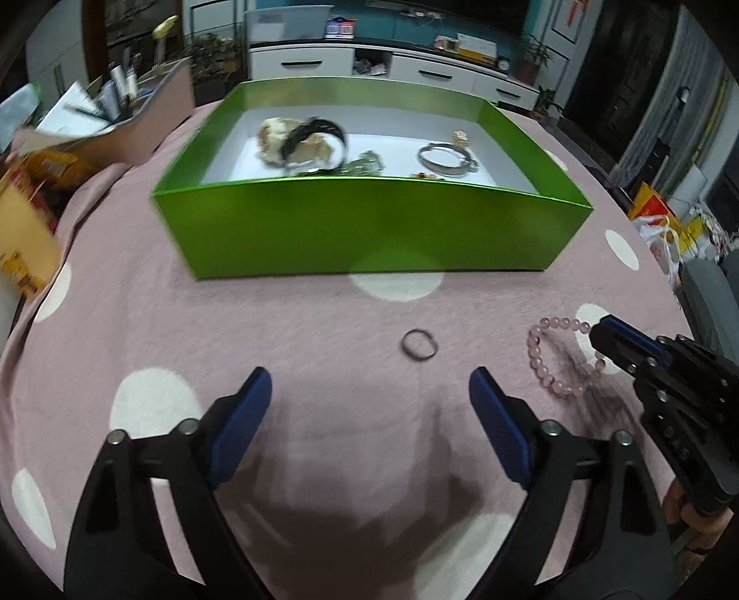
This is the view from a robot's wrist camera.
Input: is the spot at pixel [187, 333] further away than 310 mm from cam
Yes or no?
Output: No.
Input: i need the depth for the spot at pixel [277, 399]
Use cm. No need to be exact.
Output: 14 cm.
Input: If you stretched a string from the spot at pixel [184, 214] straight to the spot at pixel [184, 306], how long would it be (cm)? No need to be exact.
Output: 7 cm.
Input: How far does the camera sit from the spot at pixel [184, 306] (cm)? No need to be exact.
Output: 16 cm.
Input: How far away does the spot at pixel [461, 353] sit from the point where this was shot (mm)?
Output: 161 mm.
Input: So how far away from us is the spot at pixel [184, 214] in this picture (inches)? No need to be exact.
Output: 5 in.
